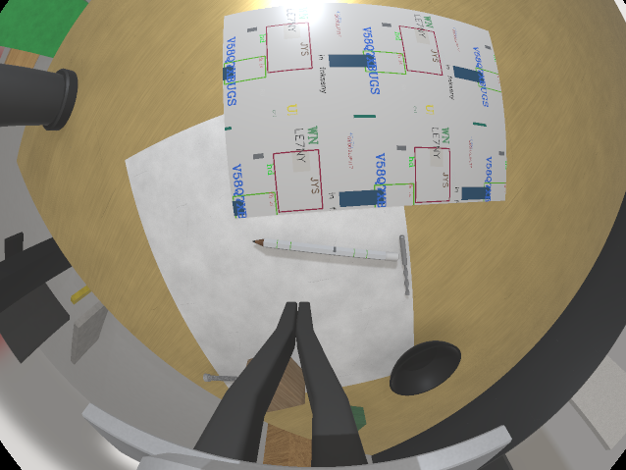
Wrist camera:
1. camera to the bolt at [210, 377] distance pls
A: 27.3 centimeters B: 42.3 centimeters
A
2. Between pixel [415, 335] and pixel [339, 160], what's the distance?
A: 4.8 centimeters B: 2.2 centimeters C: 10.4 centimeters D: 22.6 centimeters
D
3. Find the distance between the bowl at [424, 367] and the camera.
A: 27.6 centimeters B: 44.4 centimeters
A
4. Does the pencil at [328, 249] sit beyond the 11 centimeters mark from the camera?
A: Yes B: No
A
5. Determine the distance from the pencil at [328, 249] to the bowl at [424, 367].
A: 23.5 centimeters B: 5.2 centimeters C: 11.0 centimeters
A
6. Range to pixel [404, 91]?
A: 38.9 centimeters B: 17.9 centimeters
B
